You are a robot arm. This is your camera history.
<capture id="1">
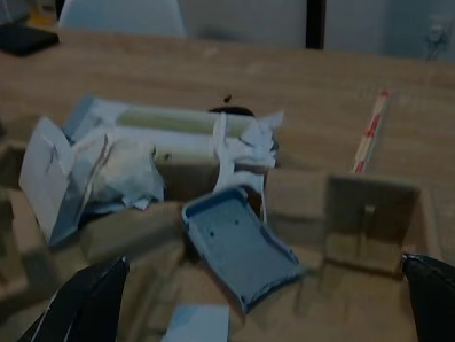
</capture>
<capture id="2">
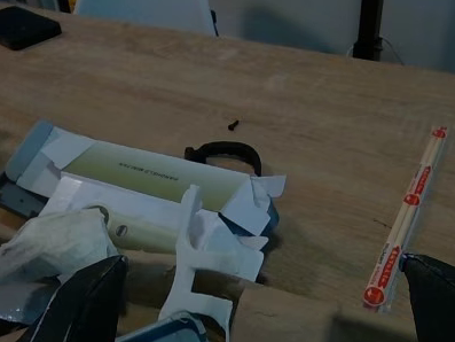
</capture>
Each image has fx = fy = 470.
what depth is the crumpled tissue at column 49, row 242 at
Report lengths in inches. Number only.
8.6
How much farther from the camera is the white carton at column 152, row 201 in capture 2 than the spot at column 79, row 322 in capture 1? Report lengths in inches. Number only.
8.1
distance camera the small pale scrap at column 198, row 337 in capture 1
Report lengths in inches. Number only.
8.9
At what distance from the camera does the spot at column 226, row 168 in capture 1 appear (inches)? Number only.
12.7
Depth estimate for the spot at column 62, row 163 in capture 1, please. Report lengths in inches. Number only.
11.8
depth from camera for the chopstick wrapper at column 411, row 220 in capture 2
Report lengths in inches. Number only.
11.8
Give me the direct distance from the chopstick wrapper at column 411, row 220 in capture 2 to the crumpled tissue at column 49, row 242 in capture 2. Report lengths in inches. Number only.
8.6
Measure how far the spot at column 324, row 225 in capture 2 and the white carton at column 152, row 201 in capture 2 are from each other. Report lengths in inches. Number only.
4.4
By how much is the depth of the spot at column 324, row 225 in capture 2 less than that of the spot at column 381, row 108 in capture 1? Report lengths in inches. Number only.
6.9
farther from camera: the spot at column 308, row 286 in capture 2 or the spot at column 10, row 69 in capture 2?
spot at column 10, row 69 in capture 2
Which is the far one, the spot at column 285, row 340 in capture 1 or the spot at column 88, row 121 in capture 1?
spot at column 88, row 121 in capture 1
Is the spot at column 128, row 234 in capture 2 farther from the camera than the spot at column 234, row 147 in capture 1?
No.
